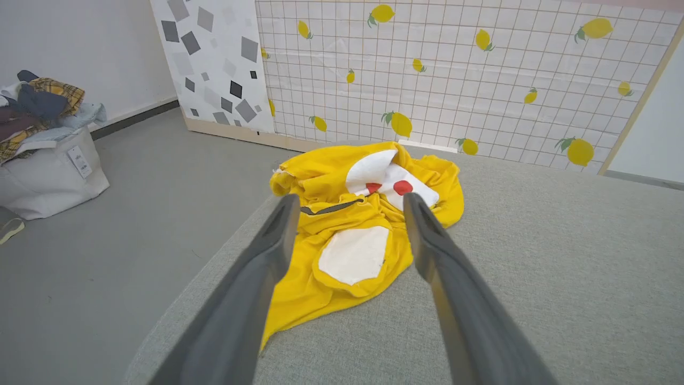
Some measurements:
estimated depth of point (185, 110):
136.5 centimeters
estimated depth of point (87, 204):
97.5 centimeters
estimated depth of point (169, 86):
168.3 centimeters
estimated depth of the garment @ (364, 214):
27.4 centimeters
